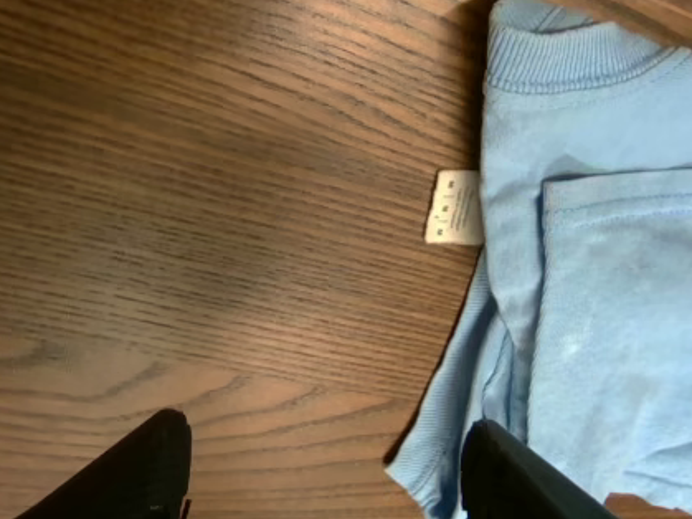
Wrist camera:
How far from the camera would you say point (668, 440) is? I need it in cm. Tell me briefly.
Along the camera's viewing axis, point (668, 440) is 22.9 cm out.
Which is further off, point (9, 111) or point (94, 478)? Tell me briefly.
Measured from the camera, the farther of point (9, 111) and point (94, 478) is point (9, 111).
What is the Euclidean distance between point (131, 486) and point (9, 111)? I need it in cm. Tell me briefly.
The direct distance between point (131, 486) and point (9, 111) works out to 12.7 cm.
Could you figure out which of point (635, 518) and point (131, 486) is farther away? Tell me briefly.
As for point (635, 518) and point (131, 486), the farther away is point (635, 518).
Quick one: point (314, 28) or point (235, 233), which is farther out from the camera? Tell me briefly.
Of the two, point (235, 233) and point (314, 28), the farther is point (235, 233).
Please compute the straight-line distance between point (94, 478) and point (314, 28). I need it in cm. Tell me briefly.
Measured point to point, point (94, 478) and point (314, 28) are 12.9 cm apart.
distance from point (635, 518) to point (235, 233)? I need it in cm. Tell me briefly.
Taking depth into account, point (635, 518) and point (235, 233) are 25.8 cm apart.
